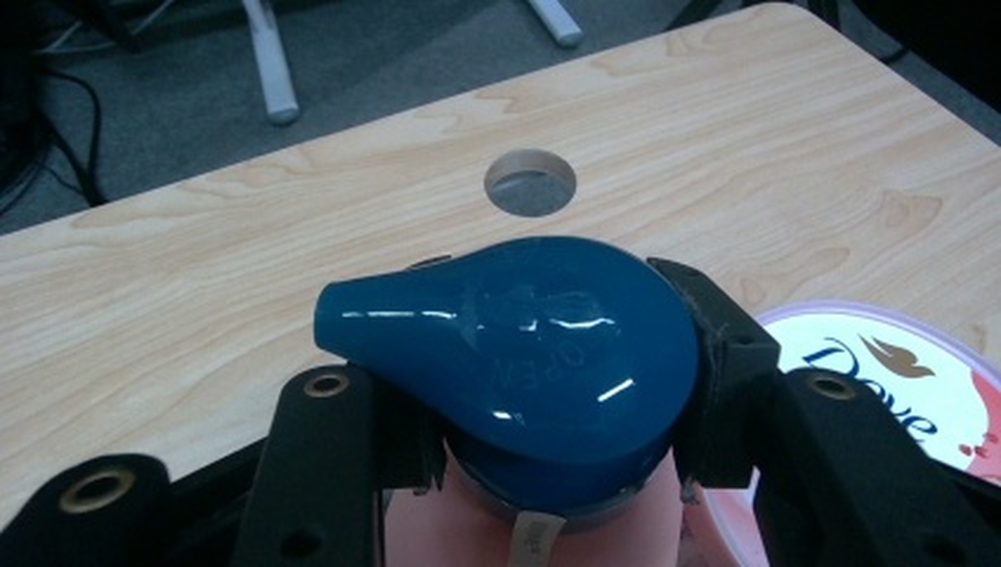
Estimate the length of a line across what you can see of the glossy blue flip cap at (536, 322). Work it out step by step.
Physical size: about 3.7 cm
Opposite edges: (453, 421), (602, 244)
Apparent size = sqrt((602 - 453)^2 + (421 - 244)^2) = 231 px
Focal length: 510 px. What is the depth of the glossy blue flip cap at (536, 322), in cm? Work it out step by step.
Depth = focal length * physical size / apparent size = 510 * 3.7 / 231 = 8.2 cm
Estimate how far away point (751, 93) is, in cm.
31.4
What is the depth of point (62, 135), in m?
1.241
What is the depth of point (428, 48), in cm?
138.7
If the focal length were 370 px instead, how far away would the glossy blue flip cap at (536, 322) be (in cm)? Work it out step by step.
Depth = focal length * physical size / apparent size = 370 * 3.7 / 231 = 5.9 cm
